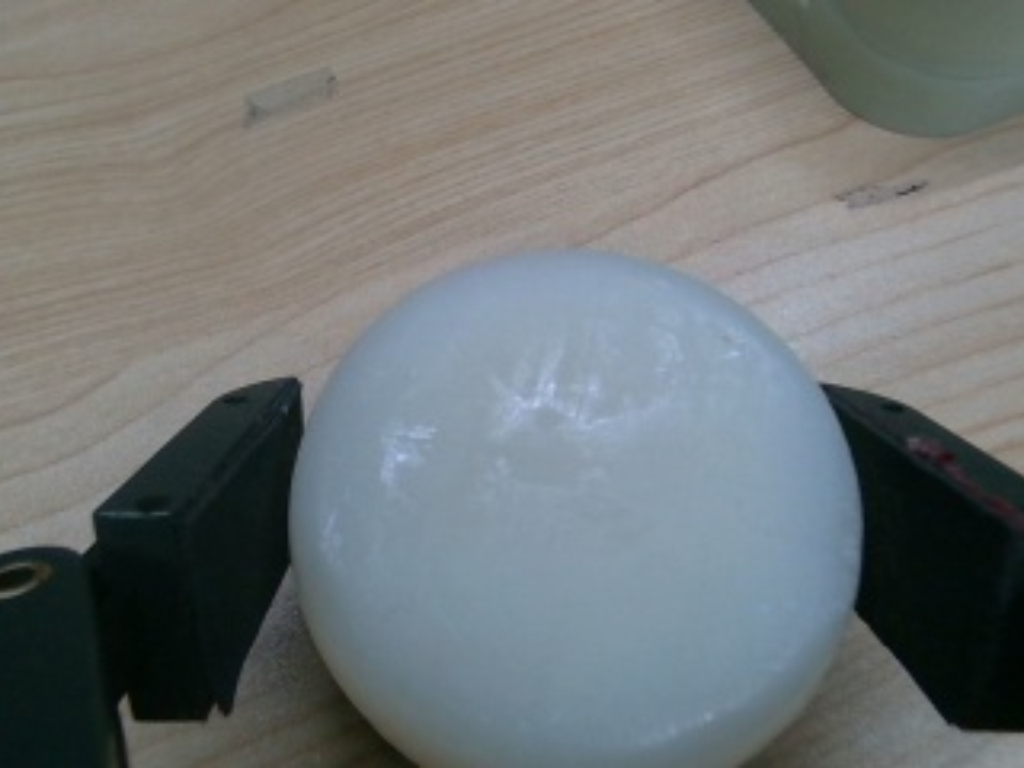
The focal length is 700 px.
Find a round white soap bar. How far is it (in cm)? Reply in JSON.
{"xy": [574, 507], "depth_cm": 7.1}
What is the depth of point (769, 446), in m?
0.07
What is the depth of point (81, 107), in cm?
15.3
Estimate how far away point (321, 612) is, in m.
0.07
